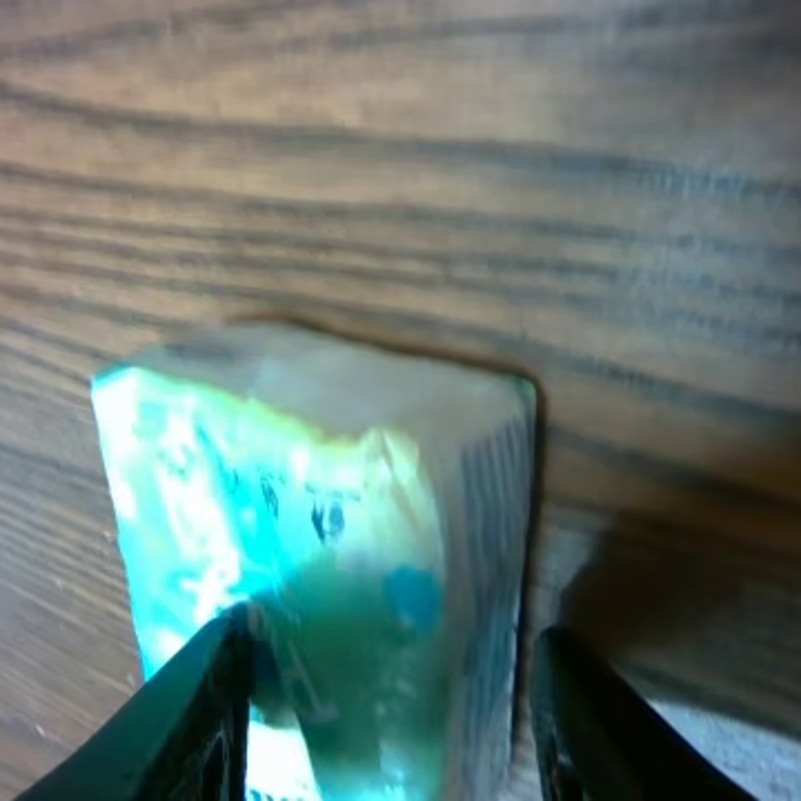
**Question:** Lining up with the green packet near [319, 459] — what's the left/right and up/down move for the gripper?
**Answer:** left by 1.0cm / up by 3.2cm

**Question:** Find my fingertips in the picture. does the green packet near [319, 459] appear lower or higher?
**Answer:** higher

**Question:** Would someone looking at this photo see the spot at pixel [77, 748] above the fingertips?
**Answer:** no

